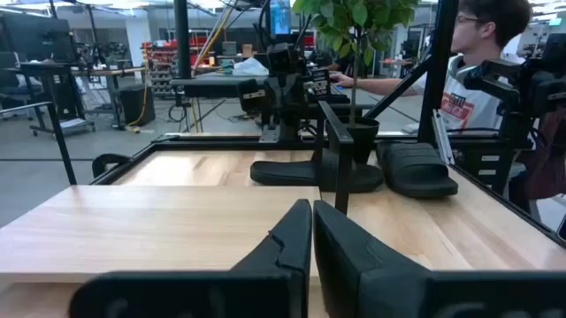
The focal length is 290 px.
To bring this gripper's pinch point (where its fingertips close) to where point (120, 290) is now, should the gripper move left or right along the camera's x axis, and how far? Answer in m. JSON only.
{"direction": "left", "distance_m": 0.031}

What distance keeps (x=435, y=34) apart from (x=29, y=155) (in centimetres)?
330.8

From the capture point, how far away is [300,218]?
0.09 meters

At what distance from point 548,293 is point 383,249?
0.111 feet

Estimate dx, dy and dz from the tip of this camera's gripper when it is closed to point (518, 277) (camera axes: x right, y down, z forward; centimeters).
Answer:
(1.9, -0.5, -7.5)

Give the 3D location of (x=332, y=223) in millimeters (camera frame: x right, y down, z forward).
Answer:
(13, 18, 83)

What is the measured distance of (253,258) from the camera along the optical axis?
0.06m

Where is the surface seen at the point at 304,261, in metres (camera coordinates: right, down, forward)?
(0.004, 0.022, 0.062)

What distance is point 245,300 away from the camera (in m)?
0.04

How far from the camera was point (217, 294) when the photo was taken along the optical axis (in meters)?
0.04

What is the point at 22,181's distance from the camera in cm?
216.2

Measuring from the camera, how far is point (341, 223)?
83 millimetres

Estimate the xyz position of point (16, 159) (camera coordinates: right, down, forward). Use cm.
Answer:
(-237.7, -1.9, 250.1)

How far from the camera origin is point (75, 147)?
8.960 feet

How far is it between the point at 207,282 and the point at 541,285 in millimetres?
41

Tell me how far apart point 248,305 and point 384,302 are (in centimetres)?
2.4

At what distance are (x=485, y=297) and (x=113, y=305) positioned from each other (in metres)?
0.05

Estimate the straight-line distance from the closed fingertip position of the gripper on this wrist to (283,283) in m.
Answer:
0.08

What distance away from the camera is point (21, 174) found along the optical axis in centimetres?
226.6

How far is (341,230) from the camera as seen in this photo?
7.8 cm

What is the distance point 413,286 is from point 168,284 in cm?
3.2
